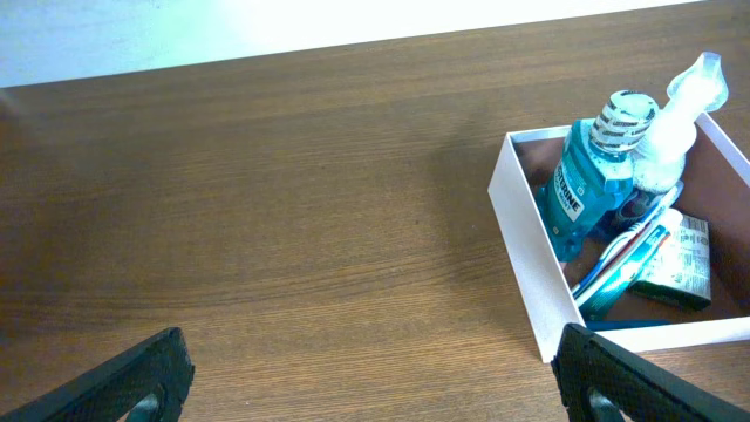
(1) Does the TCP fall short of the toothpaste tube at column 598, row 298 after 10 inches along its heading? Write 1 for yes and 0 for no.
Solution: 0
(2) Sideways move to line up with the toothpaste tube at column 598, row 298, please.
Solution: Right by 7.8 inches.
(3) tool tip to the teal bottle, distance please
Solution: Approximately 10.3 inches.
